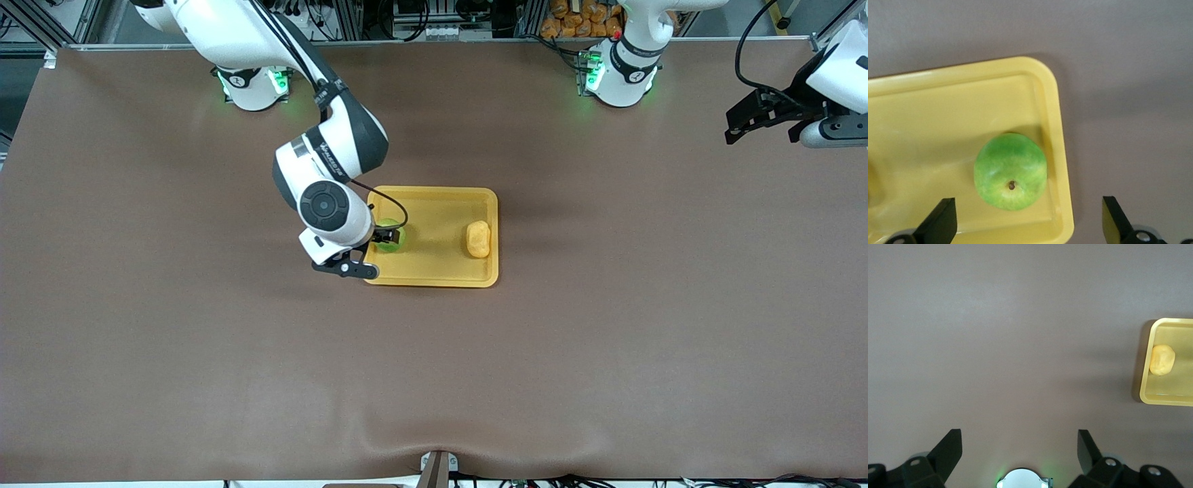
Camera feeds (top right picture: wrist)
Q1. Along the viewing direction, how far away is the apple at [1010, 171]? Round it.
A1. 26 centimeters

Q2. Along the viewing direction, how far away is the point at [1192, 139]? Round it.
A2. 31 centimeters

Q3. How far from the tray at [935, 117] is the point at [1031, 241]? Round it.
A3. 21 centimeters

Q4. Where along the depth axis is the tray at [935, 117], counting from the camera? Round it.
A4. 29 centimeters

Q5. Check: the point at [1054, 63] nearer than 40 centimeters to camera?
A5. Yep

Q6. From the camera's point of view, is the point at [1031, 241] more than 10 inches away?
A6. Yep

